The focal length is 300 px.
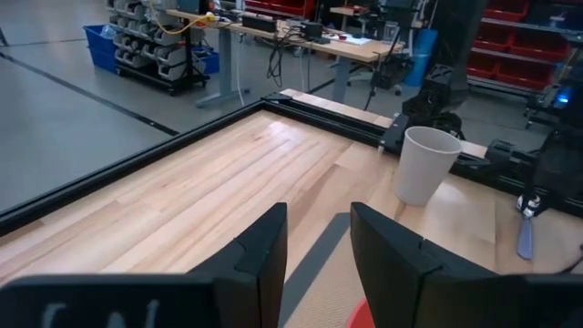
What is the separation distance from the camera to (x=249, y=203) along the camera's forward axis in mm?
442

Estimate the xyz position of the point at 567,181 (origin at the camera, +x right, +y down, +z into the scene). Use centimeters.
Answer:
(35.7, 1.9, 38.2)

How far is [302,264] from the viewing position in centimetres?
35.9

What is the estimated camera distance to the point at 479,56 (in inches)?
148.60

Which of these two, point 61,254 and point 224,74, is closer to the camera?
point 61,254

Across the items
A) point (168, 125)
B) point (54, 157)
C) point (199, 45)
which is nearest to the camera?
point (54, 157)

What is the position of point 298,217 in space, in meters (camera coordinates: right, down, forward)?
(0.006, 0.073, 0.429)

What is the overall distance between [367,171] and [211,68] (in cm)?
331.3

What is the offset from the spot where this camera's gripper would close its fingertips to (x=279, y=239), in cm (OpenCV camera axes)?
(-1.4, 0.1, -2.7)

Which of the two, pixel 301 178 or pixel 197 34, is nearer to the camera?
pixel 301 178

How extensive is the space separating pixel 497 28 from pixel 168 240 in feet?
14.91

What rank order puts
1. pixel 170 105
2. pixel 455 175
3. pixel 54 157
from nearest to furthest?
1. pixel 455 175
2. pixel 54 157
3. pixel 170 105

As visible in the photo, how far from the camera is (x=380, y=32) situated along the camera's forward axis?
2.20 metres

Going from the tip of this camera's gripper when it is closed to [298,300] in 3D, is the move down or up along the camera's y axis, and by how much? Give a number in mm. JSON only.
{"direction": "down", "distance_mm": 125}

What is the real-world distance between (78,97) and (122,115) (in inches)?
22.56

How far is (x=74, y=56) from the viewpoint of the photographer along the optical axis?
3643 millimetres

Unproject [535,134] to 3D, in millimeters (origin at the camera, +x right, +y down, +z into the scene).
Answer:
(2581, -349, 3121)

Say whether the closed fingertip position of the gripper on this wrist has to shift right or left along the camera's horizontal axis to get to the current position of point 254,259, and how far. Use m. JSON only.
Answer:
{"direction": "left", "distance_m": 0.019}

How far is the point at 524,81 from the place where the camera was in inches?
144.94

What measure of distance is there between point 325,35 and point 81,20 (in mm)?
4354

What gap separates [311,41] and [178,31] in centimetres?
128.9

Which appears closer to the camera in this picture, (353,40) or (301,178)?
(301,178)

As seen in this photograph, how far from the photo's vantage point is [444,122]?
65.6cm

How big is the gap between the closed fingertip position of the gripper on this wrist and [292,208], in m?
0.34

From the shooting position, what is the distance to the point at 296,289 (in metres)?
0.33

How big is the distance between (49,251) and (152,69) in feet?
10.31

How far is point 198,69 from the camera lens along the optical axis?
323.0cm
